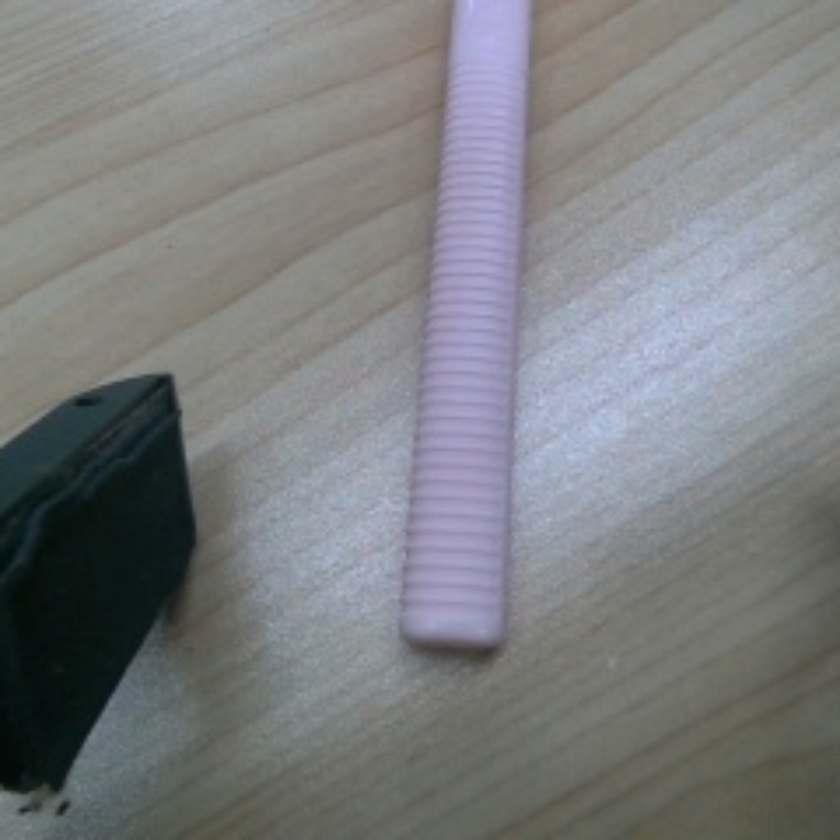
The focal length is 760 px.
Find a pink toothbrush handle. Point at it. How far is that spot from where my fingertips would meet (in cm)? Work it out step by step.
Where the fingertips would meet: at (548, 463), depth ≈ 11.2 cm
Pink toothbrush handle: at (467, 330), depth ≈ 10.2 cm
Forward = object depth - fingertip depth = 10.2 - 11.2 = -1.0 cm
Right of the fingertips ≈ -1.2 cm
Down from the fingertips ≈ -1.8 cm
Total distance = sqrt(forward^2 + right^2 + down^2) = sqrt((-1.0)^2 + (-1.2)^2 + (-1.8)^2) = 2.4 cm
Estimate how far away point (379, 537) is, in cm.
9.9
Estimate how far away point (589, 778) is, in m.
0.088
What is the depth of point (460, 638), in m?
0.088
